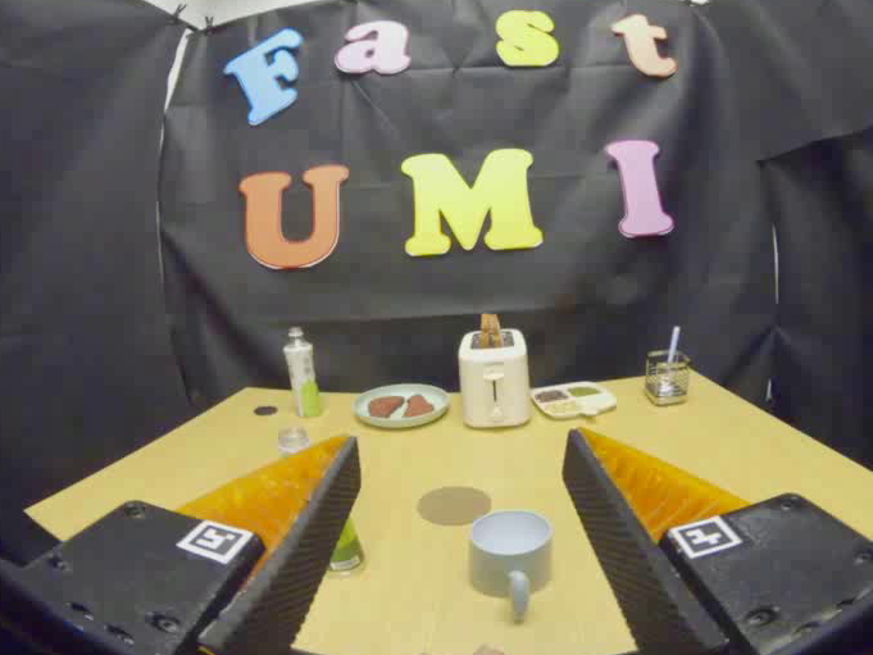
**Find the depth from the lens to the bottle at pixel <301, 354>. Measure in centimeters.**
79.3 centimeters, roughly.

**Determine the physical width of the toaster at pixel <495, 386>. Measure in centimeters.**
Around 12.0 centimeters across.

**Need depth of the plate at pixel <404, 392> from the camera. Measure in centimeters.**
Estimated at 87.8 centimeters.

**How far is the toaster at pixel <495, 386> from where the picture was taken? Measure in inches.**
That's 27.2 inches.

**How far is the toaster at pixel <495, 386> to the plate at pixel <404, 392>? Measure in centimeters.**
They're about 27.7 centimeters apart.

